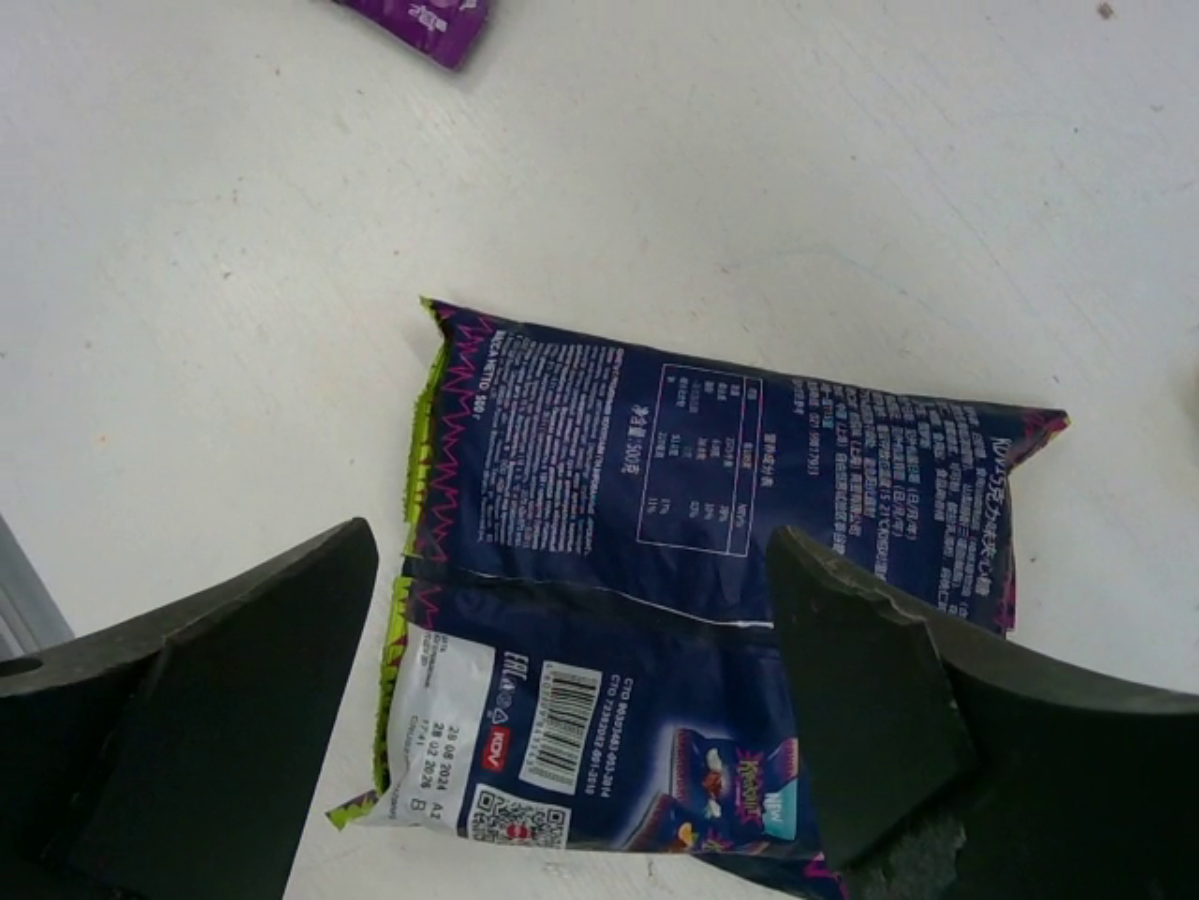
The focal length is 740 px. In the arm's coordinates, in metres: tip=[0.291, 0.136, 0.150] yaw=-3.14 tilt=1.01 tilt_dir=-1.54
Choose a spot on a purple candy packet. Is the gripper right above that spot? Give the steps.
Purple candy packet: pixel (439, 38)
Spot straight below the gripper: (592, 546)
Error right in the picture ≈ -0.067 m
Error up in the picture ≈ 0.203 m
Picture right, in the arm's axes = (cos(yaw), sin(yaw)) = (cos(-3.14), sin(-3.14)) = (-1.000, -0.002)
Picture up, in the arm's axes = (-sin(yaw), cos(yaw)) = (0.002, -1.000)
Move = error right × picture right + error up × picture up = -0.067 × (-1.000, -0.002) + 0.203 × (0.002, -1.000) = (0.067, -0.203) m
New position = tip + move = (0.291, 0.136) + (0.067, -0.203) = (0.358, -0.067) m
Distance to move = √(0.067² + (-0.203)²) = 0.214 m
Lined up (within 0.02 m)? 0.214 ≥ 0.02, so no
